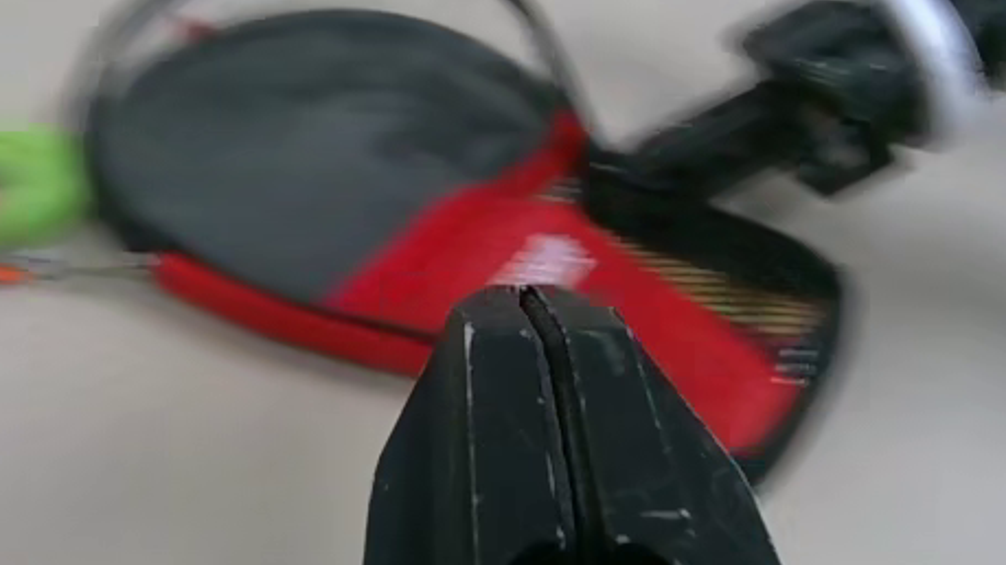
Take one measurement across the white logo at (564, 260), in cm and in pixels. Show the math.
Real size ≈ 2.5 cm
Opposite edges: (512, 259), (595, 262)
Apparent size = √((595 - 512)² + (262 - 259)²) = 83 px
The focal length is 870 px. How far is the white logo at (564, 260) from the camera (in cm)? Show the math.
Depth = focal length × real size / apparent size = 870 × 2.5 / 83 = 26.2 cm
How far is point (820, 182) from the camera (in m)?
0.278
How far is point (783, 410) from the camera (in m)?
0.227
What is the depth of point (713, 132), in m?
0.275
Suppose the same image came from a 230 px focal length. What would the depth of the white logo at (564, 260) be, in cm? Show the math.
Depth = focal length × real size / apparent size = 230 × 2.5 / 83 = 6.9 cm
